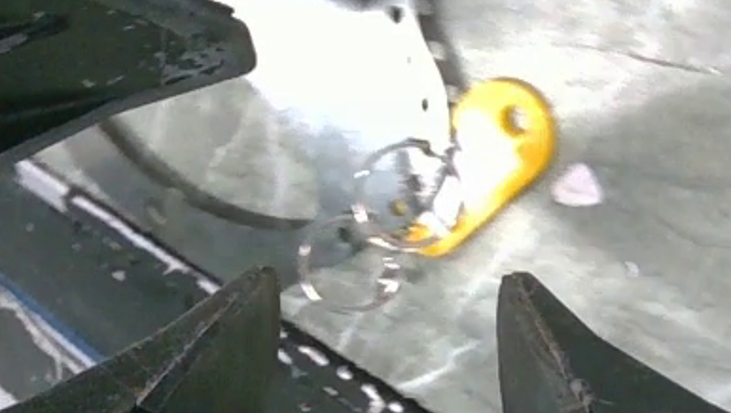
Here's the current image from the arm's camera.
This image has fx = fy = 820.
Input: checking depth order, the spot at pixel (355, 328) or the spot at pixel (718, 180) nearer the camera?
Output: the spot at pixel (718, 180)
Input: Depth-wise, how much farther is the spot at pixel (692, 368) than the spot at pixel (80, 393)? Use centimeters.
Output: approx. 6.5cm
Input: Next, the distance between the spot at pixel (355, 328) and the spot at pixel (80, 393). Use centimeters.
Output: approx. 12.8cm
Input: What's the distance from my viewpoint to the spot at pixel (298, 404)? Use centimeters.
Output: approx. 24.0cm
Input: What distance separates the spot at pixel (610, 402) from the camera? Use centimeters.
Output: approx. 8.2cm
